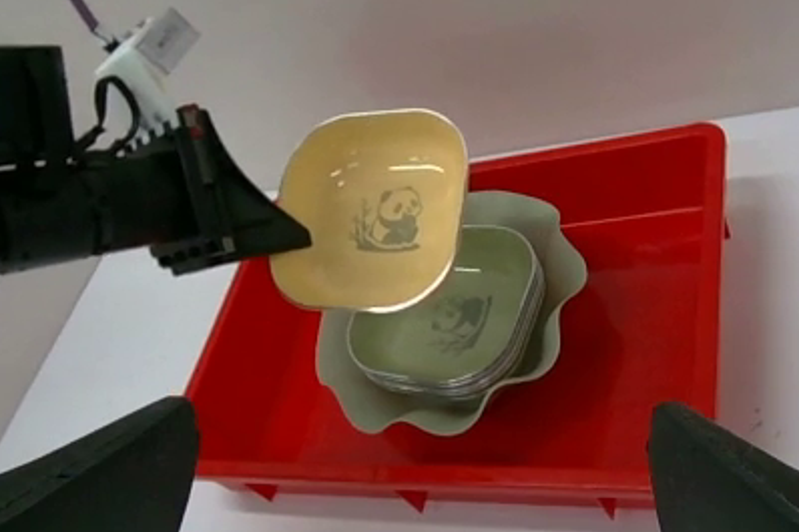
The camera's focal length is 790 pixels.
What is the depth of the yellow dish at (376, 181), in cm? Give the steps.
True span ~ 14.4 cm
Opposite edges: (355, 309), (384, 113)
Apparent span = sqrt((384 - 355)**2 + (309 - 113)**2) = 198 px
Distance = focal length * true span / apparent span = 790 * 14.4 / 198 = 57.5 cm
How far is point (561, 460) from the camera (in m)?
0.563
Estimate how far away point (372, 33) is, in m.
0.695
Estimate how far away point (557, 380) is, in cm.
60.2
